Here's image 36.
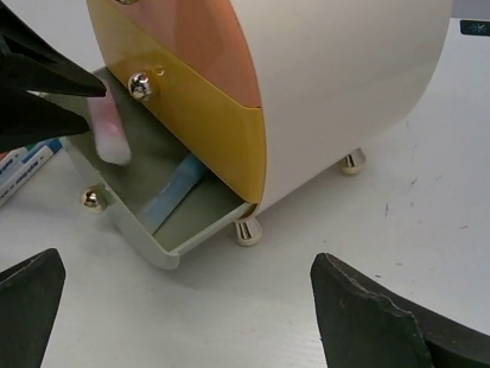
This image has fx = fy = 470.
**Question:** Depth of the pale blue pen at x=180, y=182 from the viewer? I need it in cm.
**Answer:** 39.8 cm

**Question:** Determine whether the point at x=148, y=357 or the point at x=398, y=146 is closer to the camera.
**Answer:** the point at x=148, y=357

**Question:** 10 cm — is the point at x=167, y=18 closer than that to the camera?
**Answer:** no

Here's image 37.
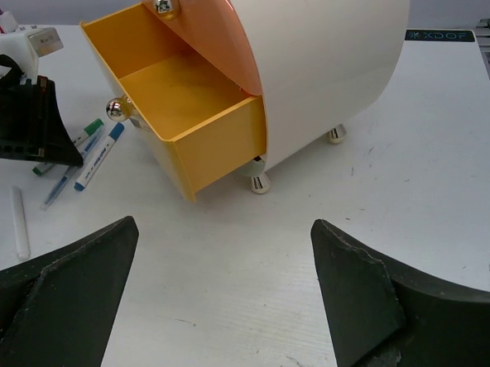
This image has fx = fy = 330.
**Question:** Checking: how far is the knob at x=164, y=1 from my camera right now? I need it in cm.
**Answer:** 26.3 cm

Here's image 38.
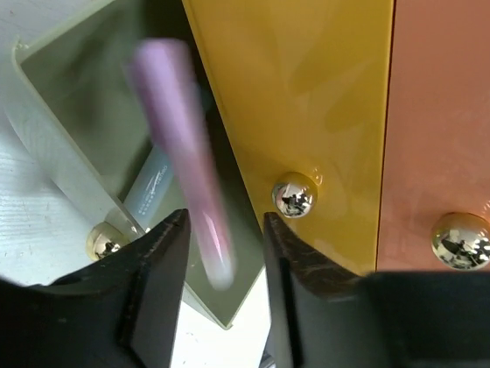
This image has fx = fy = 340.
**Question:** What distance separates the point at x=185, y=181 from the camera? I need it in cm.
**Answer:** 18.9 cm

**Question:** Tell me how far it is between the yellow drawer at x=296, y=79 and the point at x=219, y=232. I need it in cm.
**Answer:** 10.5 cm

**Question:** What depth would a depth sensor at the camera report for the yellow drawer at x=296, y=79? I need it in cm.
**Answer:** 13.2 cm

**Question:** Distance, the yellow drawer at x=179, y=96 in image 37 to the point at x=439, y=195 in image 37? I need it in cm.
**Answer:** 32.3 cm

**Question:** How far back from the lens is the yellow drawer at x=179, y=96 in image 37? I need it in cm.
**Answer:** 37.1 cm

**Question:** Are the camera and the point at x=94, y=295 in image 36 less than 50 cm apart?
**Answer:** yes

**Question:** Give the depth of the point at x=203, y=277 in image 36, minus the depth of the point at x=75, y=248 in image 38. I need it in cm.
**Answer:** 14.6 cm

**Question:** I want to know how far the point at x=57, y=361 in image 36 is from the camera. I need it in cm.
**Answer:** 33.8 cm

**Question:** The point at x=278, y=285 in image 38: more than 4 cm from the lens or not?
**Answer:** yes

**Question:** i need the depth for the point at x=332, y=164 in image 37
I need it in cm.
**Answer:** 41.9 cm

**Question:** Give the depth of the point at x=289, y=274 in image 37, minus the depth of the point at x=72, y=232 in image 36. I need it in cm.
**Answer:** -7.4 cm

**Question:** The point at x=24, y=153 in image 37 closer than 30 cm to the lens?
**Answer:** no

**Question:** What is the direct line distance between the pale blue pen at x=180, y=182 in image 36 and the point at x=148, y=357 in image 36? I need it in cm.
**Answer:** 14.6 cm

